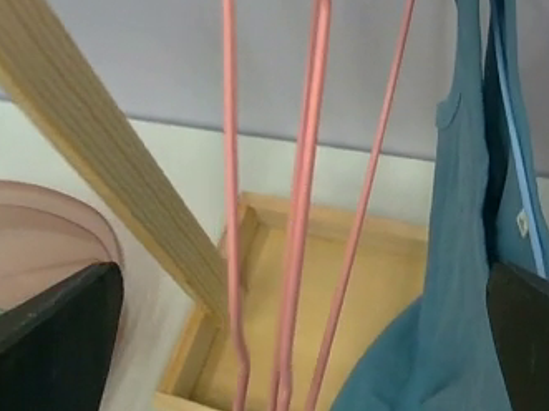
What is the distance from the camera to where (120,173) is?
437 millimetres

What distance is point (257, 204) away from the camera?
0.690m

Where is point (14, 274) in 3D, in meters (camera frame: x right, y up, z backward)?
(-0.295, -0.078, -0.753)

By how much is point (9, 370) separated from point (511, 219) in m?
0.288

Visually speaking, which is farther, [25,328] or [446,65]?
[446,65]

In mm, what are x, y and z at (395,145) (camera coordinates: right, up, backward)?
(137, 69, -727)

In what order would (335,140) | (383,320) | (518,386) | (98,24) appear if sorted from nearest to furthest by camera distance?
(518,386), (383,320), (98,24), (335,140)

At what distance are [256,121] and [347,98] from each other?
140 millimetres

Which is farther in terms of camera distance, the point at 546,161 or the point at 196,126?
the point at 196,126

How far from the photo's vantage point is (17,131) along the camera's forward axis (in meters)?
0.897

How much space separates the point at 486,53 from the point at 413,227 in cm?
31.1

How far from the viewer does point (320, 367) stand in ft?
2.053

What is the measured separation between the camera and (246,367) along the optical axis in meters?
0.638

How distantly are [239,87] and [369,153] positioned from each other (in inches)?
6.60

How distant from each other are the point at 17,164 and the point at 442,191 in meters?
0.597

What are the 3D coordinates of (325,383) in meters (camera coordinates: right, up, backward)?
(0.050, -0.171, -0.625)

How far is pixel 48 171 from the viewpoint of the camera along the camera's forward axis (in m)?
0.849

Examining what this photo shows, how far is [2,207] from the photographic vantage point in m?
0.724

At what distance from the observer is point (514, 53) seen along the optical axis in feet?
1.018

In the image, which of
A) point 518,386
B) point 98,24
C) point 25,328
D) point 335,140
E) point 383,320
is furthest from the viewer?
point 335,140

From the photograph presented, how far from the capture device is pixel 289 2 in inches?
22.59

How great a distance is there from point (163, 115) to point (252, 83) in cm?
17.2
